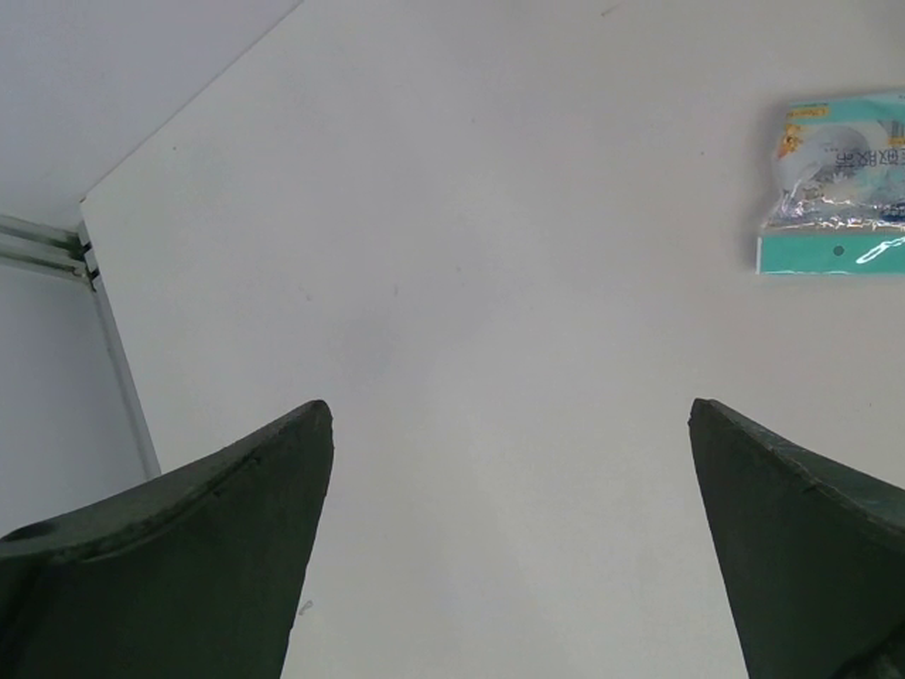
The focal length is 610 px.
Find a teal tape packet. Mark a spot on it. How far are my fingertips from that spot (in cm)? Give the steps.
Where the fingertips would meet: at (510, 415), depth ~ 14.9 cm
Teal tape packet: at (846, 225), depth ~ 30.2 cm
Ahead = object depth - fingertip depth = 30.2 - 14.9 = 15.3 cm
Right of the fingertips ~ 16.5 cm
Down from the fingertips ~ -7.7 cm
Distance = sqrt(ahead**2 + right**2 + down**2) = sqrt(15.3**2 + 16.5**2 + (-7.7)**2) = 23.8 cm
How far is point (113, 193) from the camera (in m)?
0.52
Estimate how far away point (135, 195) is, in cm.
50.7
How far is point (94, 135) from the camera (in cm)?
48.2
